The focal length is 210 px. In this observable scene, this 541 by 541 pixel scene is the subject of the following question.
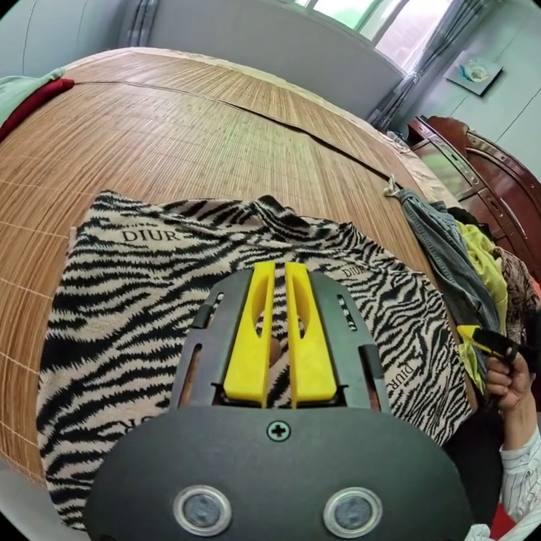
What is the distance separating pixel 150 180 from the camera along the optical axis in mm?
268

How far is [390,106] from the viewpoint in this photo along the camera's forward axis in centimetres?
160.5

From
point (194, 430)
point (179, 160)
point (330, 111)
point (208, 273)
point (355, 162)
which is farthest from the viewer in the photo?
point (330, 111)

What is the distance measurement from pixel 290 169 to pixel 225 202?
222 mm

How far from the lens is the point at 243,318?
8.7cm

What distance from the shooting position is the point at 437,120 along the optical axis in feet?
4.098

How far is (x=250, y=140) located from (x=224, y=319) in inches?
18.77

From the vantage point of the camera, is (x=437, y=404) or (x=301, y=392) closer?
(x=301, y=392)

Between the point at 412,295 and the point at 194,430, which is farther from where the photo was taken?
the point at 412,295

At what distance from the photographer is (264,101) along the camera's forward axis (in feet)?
2.066

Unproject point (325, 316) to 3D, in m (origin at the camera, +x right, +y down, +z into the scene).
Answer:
(0.024, 0.020, 0.087)

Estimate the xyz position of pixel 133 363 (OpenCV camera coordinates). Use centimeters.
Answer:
(-11.8, 7.9, 14.7)

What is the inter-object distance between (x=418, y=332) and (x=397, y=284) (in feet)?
0.329

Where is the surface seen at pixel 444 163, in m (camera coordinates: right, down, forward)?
(1.324, -0.821, 1.125)

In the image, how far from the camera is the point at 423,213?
0.526 meters

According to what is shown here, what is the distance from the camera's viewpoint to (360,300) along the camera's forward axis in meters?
0.284

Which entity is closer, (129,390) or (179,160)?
(129,390)

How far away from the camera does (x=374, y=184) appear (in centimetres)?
60.6

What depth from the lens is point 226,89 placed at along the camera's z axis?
58.3cm

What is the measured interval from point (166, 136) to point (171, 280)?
0.319m

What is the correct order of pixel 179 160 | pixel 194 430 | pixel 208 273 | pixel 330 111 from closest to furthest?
1. pixel 194 430
2. pixel 208 273
3. pixel 179 160
4. pixel 330 111

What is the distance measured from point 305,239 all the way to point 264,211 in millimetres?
77

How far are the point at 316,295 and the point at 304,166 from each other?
45.0 cm
